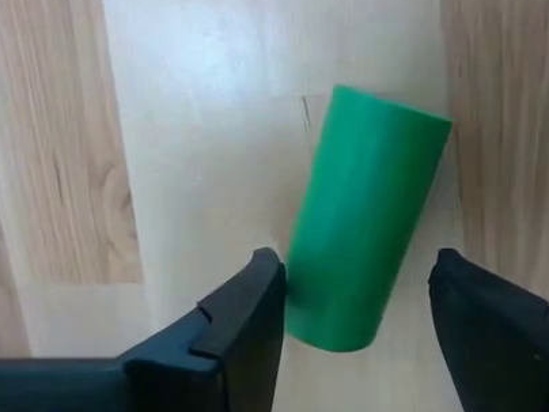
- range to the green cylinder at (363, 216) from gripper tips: 0.7 inches.
